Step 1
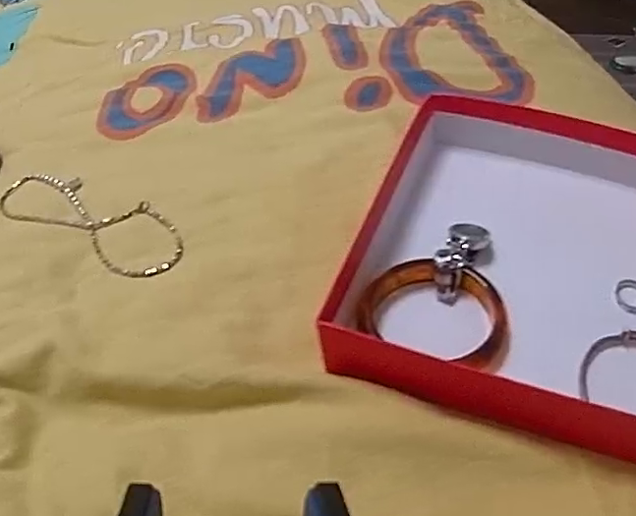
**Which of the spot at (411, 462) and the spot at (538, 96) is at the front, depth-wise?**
the spot at (411, 462)

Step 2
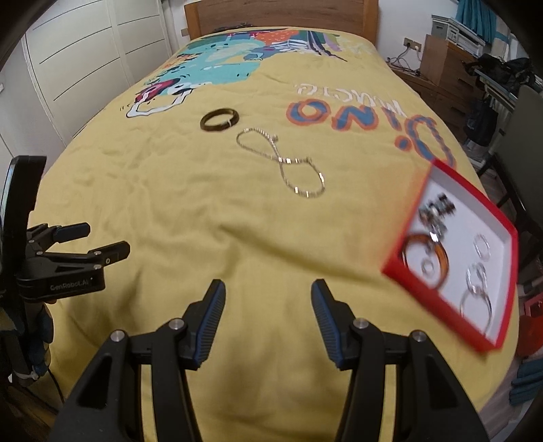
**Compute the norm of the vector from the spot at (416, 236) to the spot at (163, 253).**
295 millimetres

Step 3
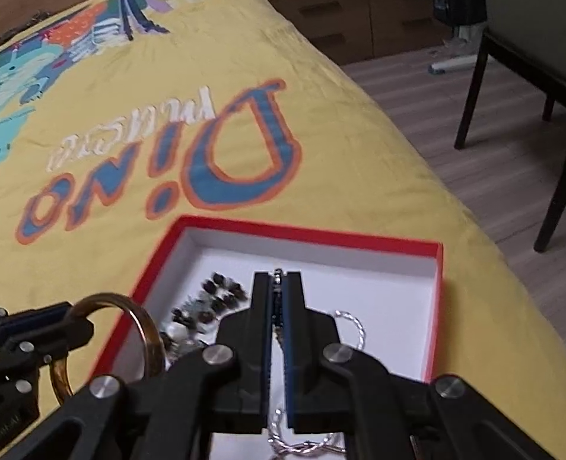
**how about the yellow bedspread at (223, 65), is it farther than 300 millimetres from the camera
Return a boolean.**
true

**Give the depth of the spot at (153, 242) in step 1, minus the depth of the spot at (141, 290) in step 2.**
170 millimetres

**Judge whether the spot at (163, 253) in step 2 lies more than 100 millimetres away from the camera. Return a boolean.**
true

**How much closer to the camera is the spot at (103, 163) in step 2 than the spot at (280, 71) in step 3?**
179 millimetres

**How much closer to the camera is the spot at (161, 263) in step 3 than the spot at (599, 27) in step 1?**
1429 millimetres

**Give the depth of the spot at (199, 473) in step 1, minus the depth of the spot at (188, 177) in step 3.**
-123 millimetres

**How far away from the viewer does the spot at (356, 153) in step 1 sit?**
405 millimetres

